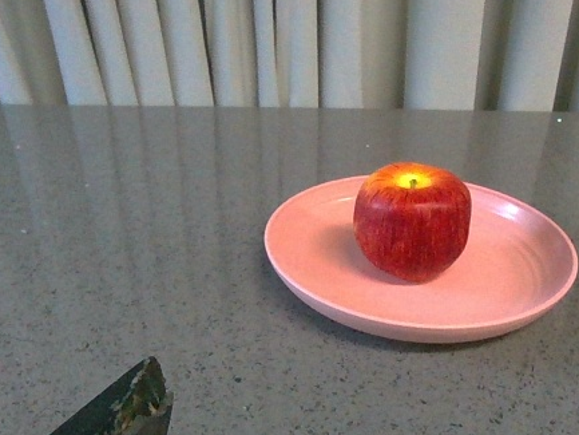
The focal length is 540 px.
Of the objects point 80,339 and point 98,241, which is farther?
point 98,241

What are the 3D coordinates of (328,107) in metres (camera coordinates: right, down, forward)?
(0.053, -0.147, 0.731)

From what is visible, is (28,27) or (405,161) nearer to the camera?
(405,161)

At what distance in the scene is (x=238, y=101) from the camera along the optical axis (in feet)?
2.413

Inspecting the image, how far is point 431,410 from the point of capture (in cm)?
23.8

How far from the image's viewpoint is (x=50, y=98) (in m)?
0.771

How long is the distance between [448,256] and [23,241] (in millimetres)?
302

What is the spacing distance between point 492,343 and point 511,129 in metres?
0.437

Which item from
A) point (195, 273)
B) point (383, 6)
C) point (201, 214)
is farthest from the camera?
point (383, 6)

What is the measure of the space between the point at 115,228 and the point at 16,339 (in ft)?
0.446

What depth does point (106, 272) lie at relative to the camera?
0.360 meters

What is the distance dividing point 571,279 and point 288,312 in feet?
0.536

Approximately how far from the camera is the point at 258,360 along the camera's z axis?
0.275m

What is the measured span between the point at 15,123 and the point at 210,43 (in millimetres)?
257

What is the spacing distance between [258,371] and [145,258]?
14.5cm

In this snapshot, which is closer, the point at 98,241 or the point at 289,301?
the point at 289,301

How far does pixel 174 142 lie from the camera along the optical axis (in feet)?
1.984

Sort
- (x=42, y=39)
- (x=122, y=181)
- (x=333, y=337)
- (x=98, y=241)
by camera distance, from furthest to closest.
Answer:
(x=42, y=39) > (x=122, y=181) > (x=98, y=241) > (x=333, y=337)

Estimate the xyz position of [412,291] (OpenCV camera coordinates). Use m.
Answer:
(0.076, 0.045, 0.324)

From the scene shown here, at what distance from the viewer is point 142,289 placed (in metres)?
0.340

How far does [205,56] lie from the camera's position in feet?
2.357

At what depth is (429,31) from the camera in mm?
677

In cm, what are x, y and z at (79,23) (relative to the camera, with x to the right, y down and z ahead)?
(-26.1, -24.1, 70.2)
